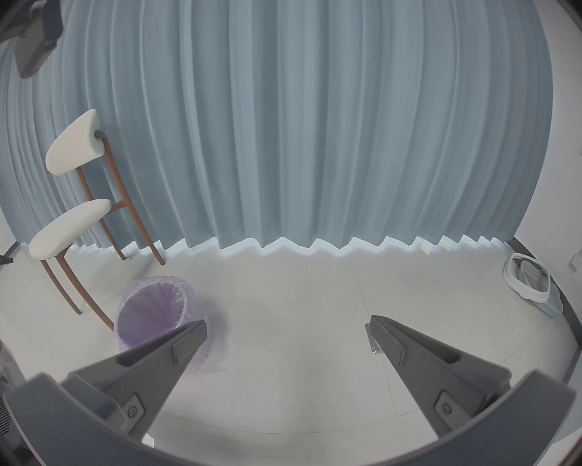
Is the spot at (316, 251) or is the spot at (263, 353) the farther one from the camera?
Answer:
spot at (316, 251)
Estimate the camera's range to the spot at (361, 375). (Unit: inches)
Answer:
16.8
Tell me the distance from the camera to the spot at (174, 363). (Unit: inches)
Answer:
2.3
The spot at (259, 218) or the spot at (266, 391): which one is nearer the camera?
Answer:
spot at (266, 391)
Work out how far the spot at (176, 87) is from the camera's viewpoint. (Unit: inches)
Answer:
19.6
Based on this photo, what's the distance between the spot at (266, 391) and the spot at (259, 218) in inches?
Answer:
25.6
